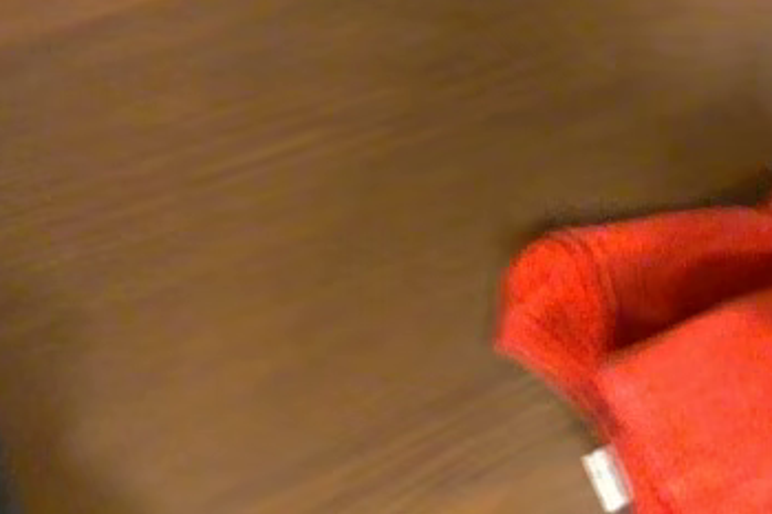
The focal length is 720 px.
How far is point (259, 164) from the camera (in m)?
0.345
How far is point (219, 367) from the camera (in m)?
0.348
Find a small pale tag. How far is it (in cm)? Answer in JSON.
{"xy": [598, 464], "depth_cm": 37.8}
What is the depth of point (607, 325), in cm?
36.3
